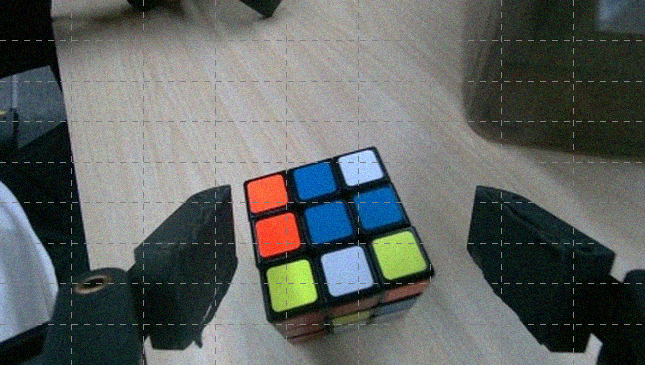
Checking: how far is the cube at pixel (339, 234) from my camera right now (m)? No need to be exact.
0.12 m.
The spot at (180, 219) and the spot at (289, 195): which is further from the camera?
The spot at (289, 195).
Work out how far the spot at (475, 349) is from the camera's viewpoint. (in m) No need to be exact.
0.14 m.
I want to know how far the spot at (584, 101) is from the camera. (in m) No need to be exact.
0.16 m.
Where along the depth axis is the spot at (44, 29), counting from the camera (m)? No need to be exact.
0.32 m.
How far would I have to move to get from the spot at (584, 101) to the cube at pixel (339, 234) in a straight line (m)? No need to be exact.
0.14 m.
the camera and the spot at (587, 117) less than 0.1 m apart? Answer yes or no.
No.
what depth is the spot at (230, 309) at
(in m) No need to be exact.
0.16 m.
